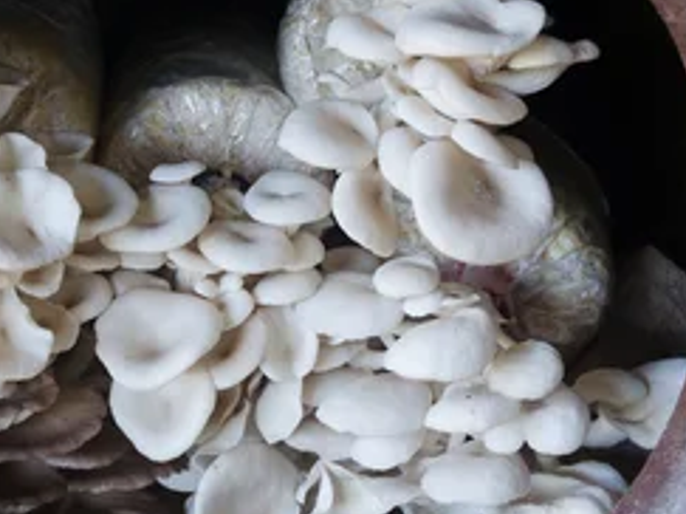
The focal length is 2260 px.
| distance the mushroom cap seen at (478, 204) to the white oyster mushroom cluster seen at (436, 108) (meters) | 0.043 |
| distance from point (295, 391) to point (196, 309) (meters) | 0.060 |
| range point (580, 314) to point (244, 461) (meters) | 0.166 |
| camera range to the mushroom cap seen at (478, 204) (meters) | 0.931 |
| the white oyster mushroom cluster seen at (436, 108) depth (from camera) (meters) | 0.935 |
